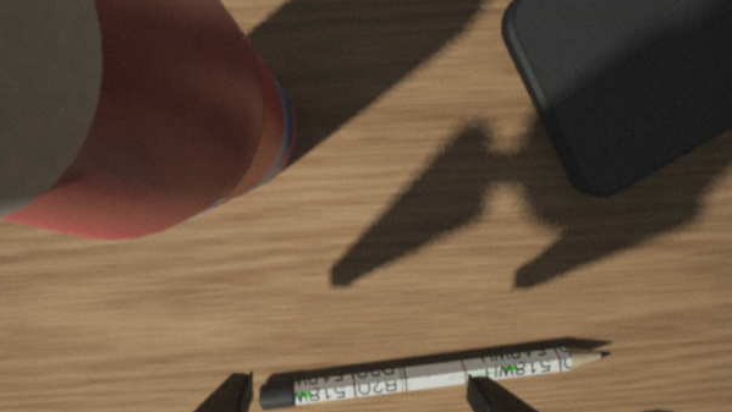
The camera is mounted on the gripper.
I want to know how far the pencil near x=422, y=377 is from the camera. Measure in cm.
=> 16.2
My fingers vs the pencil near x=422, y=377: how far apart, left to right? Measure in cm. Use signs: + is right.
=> 2.6
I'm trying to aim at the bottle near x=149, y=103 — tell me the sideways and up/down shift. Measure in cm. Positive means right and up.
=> [-2.6, 6.9]
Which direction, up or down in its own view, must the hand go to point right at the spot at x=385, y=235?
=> up
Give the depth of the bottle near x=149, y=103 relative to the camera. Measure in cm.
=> 4.2
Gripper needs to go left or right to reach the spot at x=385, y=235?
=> right
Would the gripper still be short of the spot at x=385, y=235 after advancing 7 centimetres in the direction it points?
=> no
